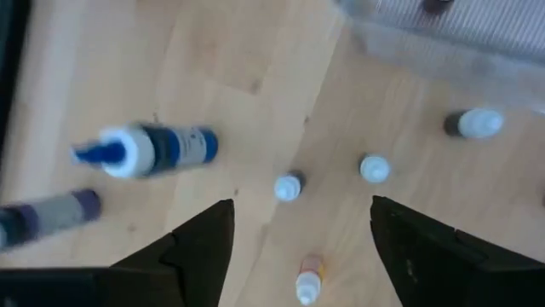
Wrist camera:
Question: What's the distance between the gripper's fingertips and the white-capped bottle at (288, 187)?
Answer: around 9.0 centimetres

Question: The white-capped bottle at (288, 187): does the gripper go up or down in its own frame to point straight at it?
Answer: down

